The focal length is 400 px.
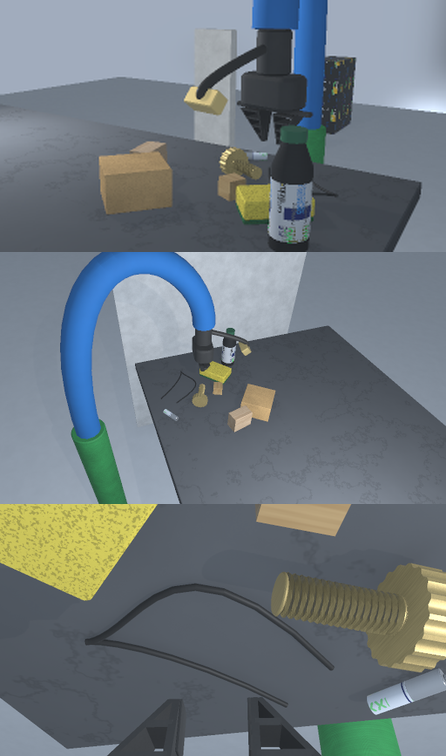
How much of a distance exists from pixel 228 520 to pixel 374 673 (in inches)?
5.91

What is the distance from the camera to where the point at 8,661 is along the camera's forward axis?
0.254 metres

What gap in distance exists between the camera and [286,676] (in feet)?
0.858

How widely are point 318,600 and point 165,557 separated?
7.4 cm

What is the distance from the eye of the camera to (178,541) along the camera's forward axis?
7.12 inches

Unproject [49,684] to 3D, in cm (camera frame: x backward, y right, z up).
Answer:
(-27.3, -12.0, -3.7)

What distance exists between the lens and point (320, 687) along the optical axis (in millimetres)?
271

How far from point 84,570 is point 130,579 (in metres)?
0.046

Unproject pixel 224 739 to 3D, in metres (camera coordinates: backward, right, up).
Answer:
(-1.872, 0.009, -0.527)

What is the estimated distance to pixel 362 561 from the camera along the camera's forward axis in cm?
18.7

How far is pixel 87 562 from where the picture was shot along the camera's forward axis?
5.92 inches

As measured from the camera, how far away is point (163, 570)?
0.194 m

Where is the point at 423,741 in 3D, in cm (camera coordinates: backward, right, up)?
(-185.3, 95.6, -53.3)

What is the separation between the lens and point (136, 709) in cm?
29.8

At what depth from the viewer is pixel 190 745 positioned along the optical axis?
1922mm
